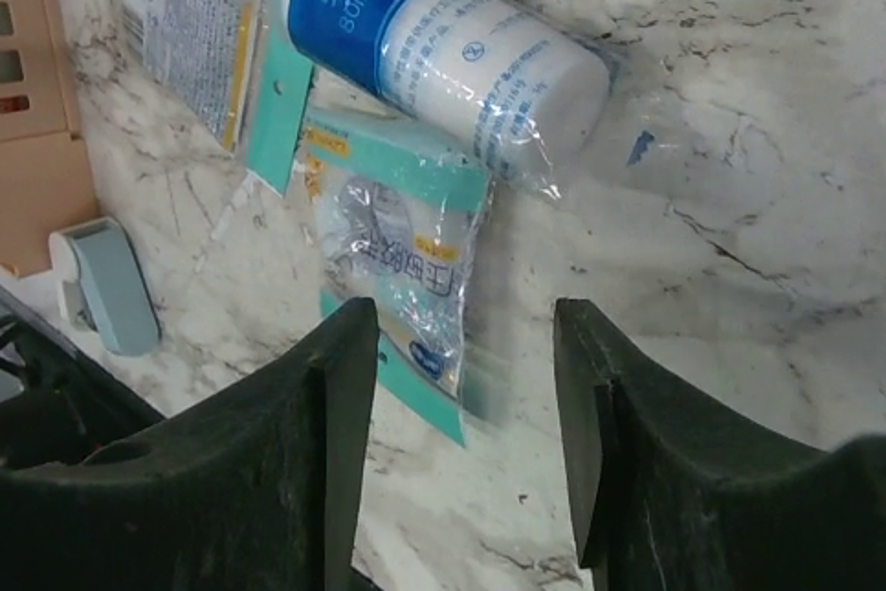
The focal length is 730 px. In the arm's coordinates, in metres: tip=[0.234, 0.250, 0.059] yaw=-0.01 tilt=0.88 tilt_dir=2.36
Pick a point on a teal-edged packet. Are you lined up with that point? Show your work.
Teal-edged packet: pixel (395, 195)
Going straight down, the gripper lands at: (583, 252)
Offset right in the image ~ -0.050 m
Offset up in the image ~ 0.009 m
Image right, in the arm's axes = (cos(yaw), sin(yaw)) = (cos(-0.01), sin(-0.01)) = (1.000, -0.010)
Image up, in the arm's axes = (-sin(yaw), cos(yaw)) = (0.010, 1.000)
Move = offset right * image right + offset up * image up = -0.050 * (1.000, -0.010) + 0.009 * (0.010, 1.000) = (-0.050, 0.009) m
Goal = tip + move = (0.234, 0.250) + (-0.050, 0.009) = (0.184, 0.259) m
Distance to move = sqrt((-0.050)**2 + 0.009**2) = 0.051 m
Lined up (within 0.02 m)? 0.051 >= 0.02, so no
